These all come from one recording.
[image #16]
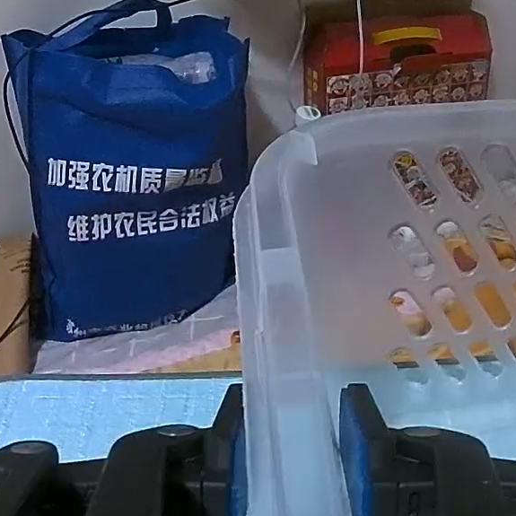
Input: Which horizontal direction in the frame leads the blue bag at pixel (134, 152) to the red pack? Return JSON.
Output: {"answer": "right"}
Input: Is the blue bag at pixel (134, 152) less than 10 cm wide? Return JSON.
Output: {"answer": false}
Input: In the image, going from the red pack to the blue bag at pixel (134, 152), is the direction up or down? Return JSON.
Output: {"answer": "down"}
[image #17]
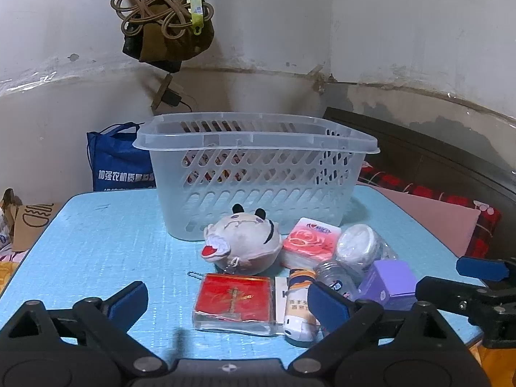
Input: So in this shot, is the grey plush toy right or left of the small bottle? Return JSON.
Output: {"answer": "left"}
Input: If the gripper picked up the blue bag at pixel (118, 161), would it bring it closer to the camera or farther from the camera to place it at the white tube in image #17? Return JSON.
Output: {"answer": "closer"}
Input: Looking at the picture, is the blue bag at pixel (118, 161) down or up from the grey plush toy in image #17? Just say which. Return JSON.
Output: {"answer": "up"}
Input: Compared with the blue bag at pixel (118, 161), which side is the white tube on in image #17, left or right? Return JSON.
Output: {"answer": "right"}
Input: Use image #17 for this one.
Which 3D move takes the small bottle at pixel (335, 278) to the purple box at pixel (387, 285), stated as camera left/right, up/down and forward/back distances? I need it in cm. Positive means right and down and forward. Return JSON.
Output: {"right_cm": 3.1, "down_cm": 0.1, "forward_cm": -3.8}
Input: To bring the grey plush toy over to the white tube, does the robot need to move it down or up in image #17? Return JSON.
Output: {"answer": "down"}
